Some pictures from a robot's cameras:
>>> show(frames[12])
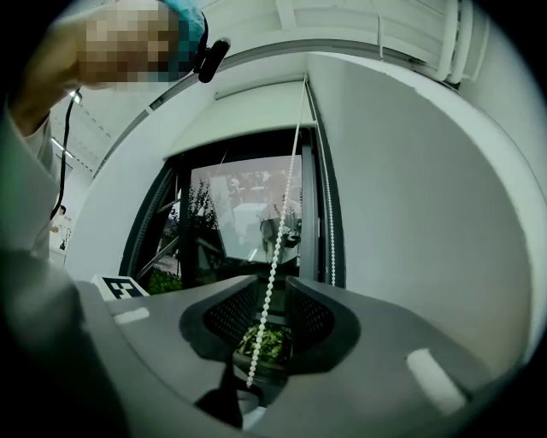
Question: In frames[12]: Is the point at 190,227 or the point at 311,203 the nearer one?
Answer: The point at 311,203 is closer.

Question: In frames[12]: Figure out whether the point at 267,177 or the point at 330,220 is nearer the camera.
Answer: The point at 330,220 is the nearer one.

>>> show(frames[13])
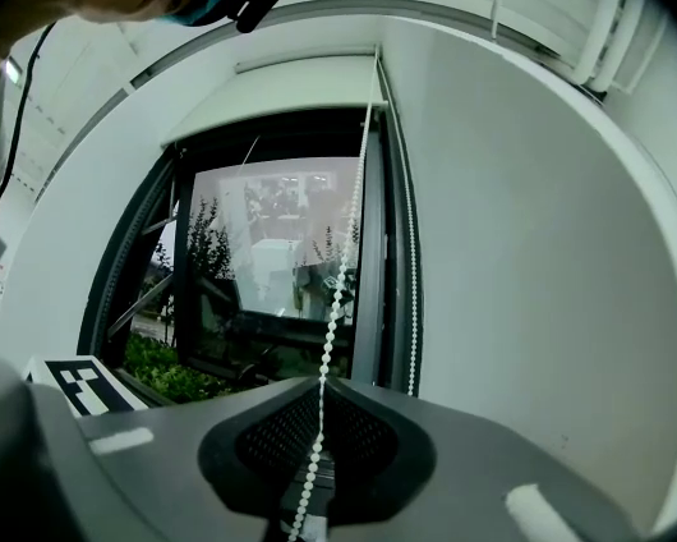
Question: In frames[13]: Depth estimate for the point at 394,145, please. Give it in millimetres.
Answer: About 353 mm.

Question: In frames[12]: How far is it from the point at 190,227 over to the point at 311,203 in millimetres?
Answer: Straight line: 615 mm.

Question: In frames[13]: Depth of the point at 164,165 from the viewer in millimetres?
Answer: It's roughly 464 mm from the lens.

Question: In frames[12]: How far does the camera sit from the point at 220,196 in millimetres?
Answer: Maybe 585 mm.

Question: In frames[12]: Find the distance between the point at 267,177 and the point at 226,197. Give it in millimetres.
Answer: Roughly 215 mm.

